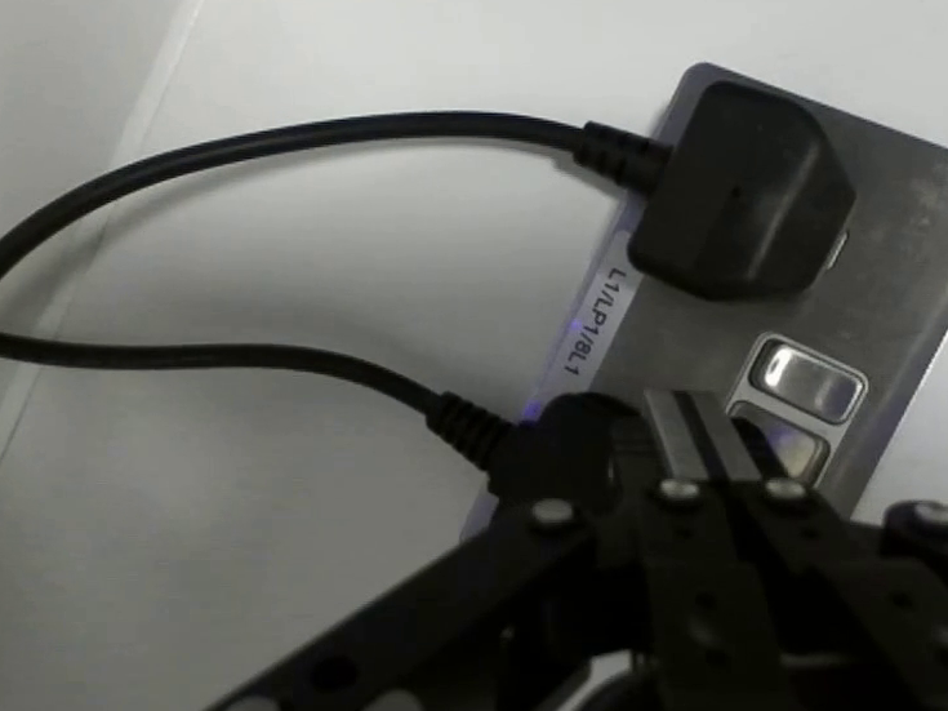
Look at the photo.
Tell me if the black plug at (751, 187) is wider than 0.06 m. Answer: no
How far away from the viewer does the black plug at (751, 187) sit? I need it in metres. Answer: Its depth is about 0.200 m.
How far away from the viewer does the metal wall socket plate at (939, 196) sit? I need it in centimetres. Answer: Around 21.0 cm.
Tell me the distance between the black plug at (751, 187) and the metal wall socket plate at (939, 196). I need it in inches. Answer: Around 1.9 in.
